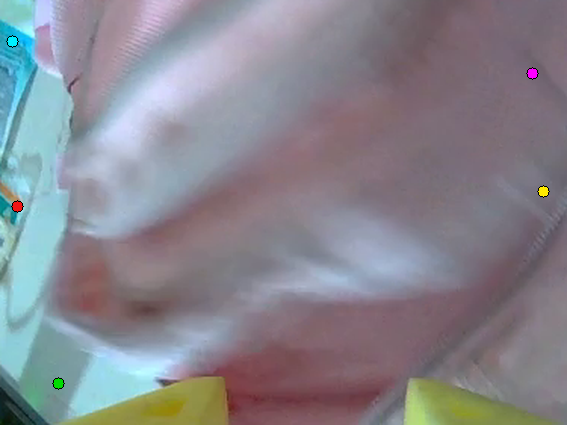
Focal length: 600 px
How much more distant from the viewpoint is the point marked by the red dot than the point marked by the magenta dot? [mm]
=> 332 mm
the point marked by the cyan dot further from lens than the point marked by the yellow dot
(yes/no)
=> yes
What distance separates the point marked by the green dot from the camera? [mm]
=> 422 mm
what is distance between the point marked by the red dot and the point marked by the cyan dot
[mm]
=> 141 mm
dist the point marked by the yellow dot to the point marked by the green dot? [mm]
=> 371 mm
